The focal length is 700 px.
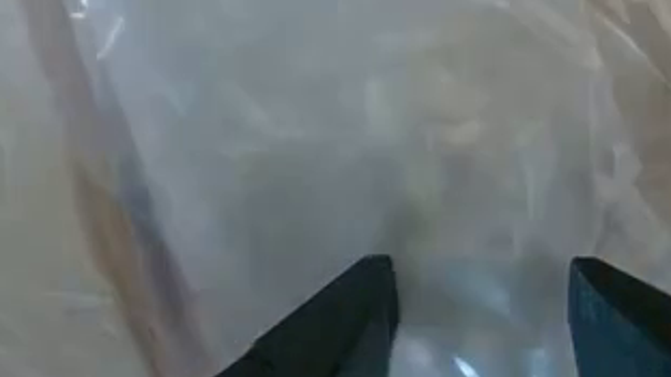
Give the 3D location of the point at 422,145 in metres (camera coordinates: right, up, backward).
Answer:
(0.013, 0.006, -0.104)

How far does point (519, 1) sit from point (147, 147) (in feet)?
0.197

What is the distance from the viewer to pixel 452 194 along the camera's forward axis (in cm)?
10.4

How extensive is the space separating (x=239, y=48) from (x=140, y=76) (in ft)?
0.047

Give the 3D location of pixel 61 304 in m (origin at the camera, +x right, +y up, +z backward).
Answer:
(-0.037, -0.016, -0.100)

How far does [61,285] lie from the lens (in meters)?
0.100

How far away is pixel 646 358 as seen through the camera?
74mm

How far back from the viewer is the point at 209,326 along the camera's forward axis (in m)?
0.101

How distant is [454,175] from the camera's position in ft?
0.341

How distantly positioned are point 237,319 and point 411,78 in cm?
4.3

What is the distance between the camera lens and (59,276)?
10.0cm

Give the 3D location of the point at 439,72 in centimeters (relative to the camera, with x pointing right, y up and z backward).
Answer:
(1.6, 1.8, -10.4)

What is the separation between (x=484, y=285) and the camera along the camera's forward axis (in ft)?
0.340

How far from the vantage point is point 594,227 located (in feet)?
0.345

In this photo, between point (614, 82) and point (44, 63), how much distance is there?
0.085m

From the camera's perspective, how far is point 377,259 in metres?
0.102

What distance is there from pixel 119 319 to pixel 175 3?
0.045m
